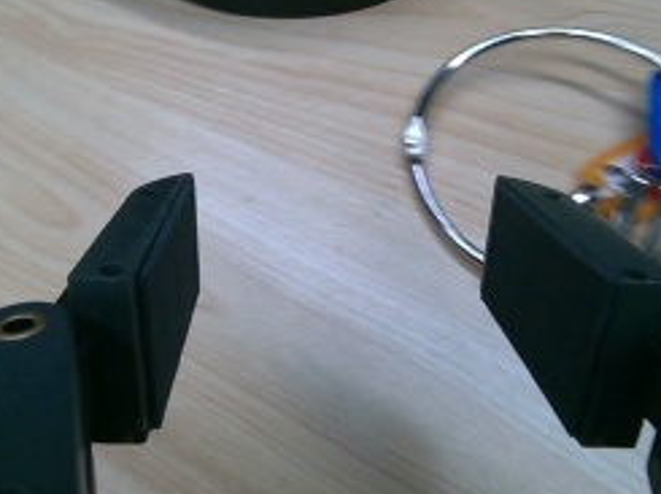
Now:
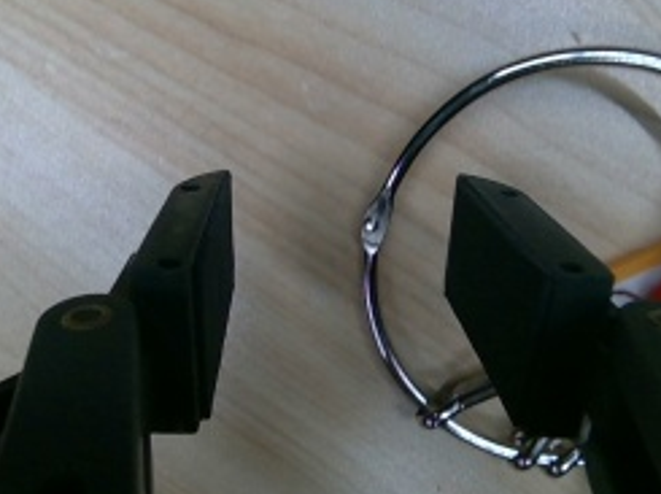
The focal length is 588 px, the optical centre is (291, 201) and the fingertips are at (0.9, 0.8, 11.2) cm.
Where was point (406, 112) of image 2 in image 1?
[414, 97]
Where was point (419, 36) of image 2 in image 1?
[413, 64]
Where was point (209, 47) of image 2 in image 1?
[281, 81]
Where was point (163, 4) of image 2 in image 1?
[250, 65]
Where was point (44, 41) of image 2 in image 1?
[175, 89]
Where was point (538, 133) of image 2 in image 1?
[507, 99]
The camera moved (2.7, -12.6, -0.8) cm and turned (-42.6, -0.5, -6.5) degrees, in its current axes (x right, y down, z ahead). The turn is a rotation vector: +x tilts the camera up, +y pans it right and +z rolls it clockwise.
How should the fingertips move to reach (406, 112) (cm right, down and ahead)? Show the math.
Same point in image 1: (414, 97)
Lens distortion: small
Without the rotation = (414, 97) rotated by (42.6, 0.5, 6.5) degrees = (549, -536)
Shift in y = -536 - 112 = -648 px
Pixels from centre = -536 - 201 = -737 px
Depth = (focal length * move down - pixels from centre * move ahead) / shift = (588 * (-12.6) - (-737) * (-0.8)) / (-648) = (-7408.8 - 589.6) / (-648) = -7998.4 / (-648) = 12.3 cm
Right of the camera = (x - centre x) * depth / focal length = (406 - 291) * 12.3 / 588 = 2.4 cm
Down from the camera = (y - centre y) * depth / focal length = (112 - 201) * 12.3 / 588 = -1.9 cm
From the fingertips = (right, down, depth) - fingertips = (2.4, -1.9, 12.3) - (0.9, 0.8, 11.2) = (1.5, -2.7, 1.1) cm
Would closing now pinch that exact spot? no
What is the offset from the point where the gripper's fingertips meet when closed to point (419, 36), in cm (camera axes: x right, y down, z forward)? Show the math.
Same point in image 1: (413, 64)
Lens distortion: small
Without the rotation = (413, 64) rotated by (42.6, 0.5, 6.5) degrees = (570, -625)
Shift in y = -625 - 36 = -661 px
Pixels from centre = -625 - 201 = -826 px
Depth = (focal length * move down - pixels from centre * move ahead) / shift = (588 * (-12.6) - (-826) * (-0.8)) / (-661) = (-7408.8 - 660.8) / (-661) = -8069.6 / (-661) = 12.2 cm
Right of the camera = (x - centre x) * depth / focal length = (419 - 291) * 12.2 / 588 = 2.7 cm
Down from the camera = (y - centre y) * depth / focal length = (36 - 201) * 12.2 / 588 = -3.4 cm
From the fingertips = (right, down, depth) - fingertips = (2.7, -3.4, 12.2) - (0.9, 0.8, 11.2) = (1.8, -4.2, 1.0) cm
Would closing now pinch that exact spot? no
